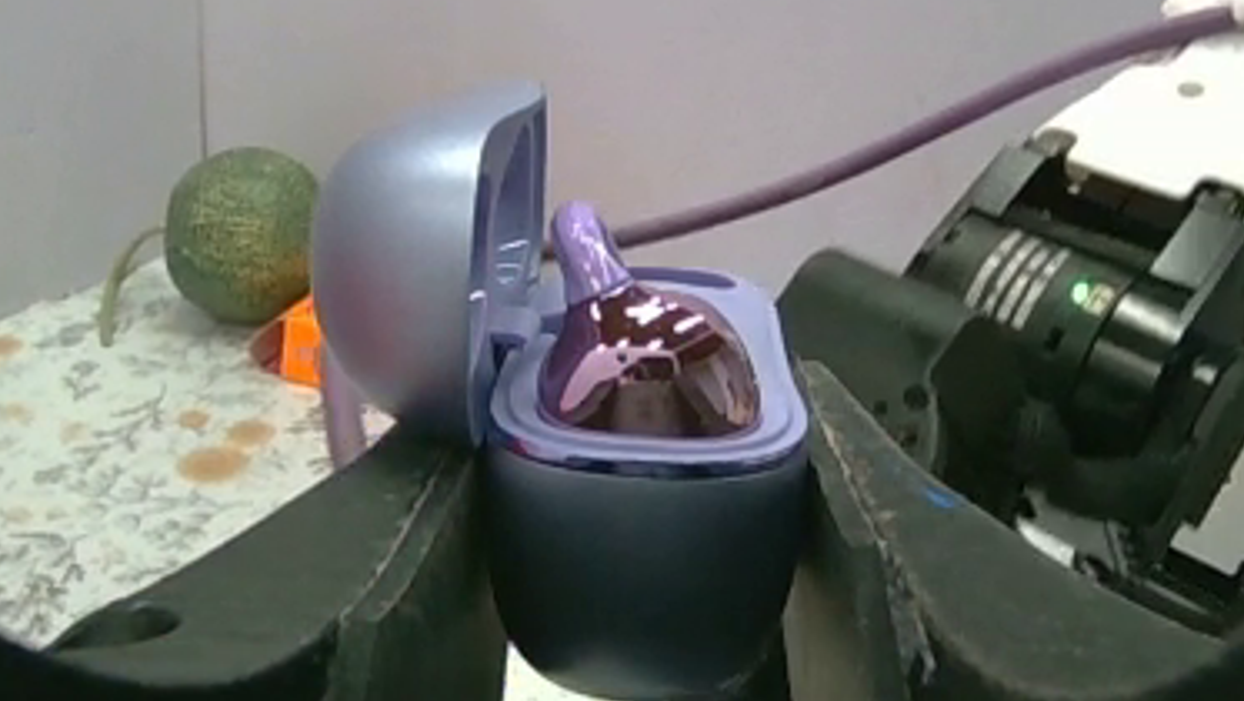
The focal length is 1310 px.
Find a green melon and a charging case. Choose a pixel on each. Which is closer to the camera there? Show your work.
Green melon: pixel (231, 231), depth ≈ 87.1 cm
Charging case: pixel (638, 549), depth ≈ 10.0 cm
Depths: 10.0 < 87.1
Closer to the camera: charging case
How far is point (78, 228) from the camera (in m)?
0.973
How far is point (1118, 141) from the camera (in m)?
0.326
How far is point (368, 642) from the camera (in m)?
0.073
